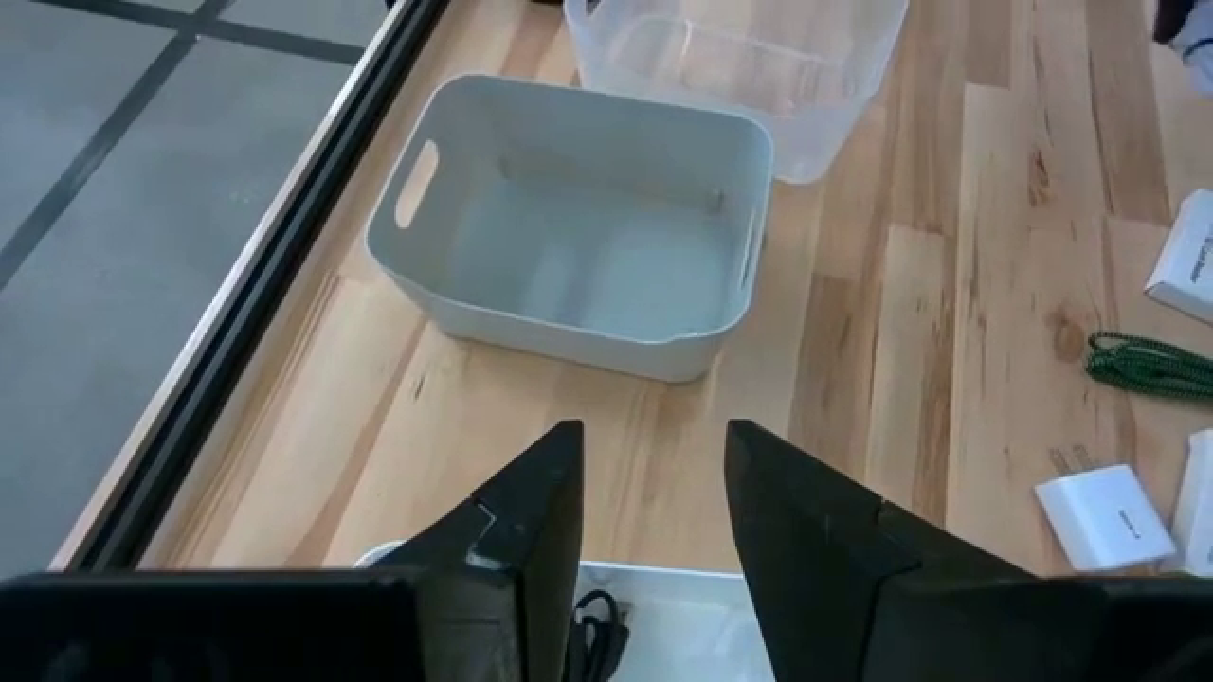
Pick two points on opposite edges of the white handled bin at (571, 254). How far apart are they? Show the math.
Actual size ≈ 15.2 cm
Edge pixels: (541, 353), (593, 93)
Apparent size = √((593 - 541)² + (353 - 93)²) = 265 px
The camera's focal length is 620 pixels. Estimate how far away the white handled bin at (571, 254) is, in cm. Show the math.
Distance = focal length × actual size / apparent size = 620 × 15.2 / 265 = 35.6 cm
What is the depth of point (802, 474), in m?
0.082
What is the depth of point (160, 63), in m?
1.652
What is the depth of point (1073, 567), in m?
0.309
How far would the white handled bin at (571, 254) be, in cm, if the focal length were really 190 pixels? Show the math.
Distance = focal length × actual size / apparent size = 190 × 15.2 / 265 = 10.9 cm
